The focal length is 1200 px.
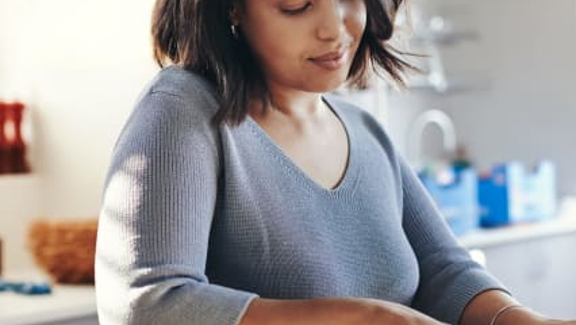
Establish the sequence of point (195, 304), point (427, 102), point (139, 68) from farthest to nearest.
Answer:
1. point (427, 102)
2. point (139, 68)
3. point (195, 304)

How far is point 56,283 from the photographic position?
2.88m

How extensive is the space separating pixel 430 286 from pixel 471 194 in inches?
98.8

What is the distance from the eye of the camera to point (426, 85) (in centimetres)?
494

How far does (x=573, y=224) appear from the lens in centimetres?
465

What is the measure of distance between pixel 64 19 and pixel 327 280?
6.82 feet

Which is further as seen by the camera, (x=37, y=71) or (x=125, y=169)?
(x=37, y=71)

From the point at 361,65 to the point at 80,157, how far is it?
1811 mm

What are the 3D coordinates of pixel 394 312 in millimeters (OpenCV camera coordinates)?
(107, 151, 1211)

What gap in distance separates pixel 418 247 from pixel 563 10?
343 cm

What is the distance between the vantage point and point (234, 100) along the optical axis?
1416 mm

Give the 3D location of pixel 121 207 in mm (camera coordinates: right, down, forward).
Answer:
(-174, 47, 1255)

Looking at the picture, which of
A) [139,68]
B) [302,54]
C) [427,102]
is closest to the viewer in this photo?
[302,54]

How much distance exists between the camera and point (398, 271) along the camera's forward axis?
1.54m

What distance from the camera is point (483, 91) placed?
5.09 meters

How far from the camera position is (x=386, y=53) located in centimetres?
160

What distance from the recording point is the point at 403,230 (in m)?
1.67

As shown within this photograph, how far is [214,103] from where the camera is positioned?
1.41 meters

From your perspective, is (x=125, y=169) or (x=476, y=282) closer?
(x=125, y=169)

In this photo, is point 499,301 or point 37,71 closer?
point 499,301

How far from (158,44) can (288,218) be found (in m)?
0.29

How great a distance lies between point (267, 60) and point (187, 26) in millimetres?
106

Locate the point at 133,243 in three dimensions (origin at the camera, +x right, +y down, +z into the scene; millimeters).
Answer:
(-158, 82, 1229)
